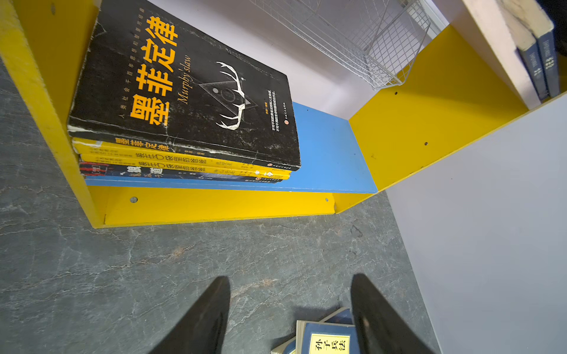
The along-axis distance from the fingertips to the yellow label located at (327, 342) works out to 12.9 centimetres.
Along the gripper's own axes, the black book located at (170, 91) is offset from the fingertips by 11.0 centimetres left, 6.8 centimetres up and 14.4 centimetres forward.
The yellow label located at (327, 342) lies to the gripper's right.
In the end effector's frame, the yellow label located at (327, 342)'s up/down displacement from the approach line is 32.2 centimetres down.
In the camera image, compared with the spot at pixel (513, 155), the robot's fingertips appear lower.
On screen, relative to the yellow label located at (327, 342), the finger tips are higher.
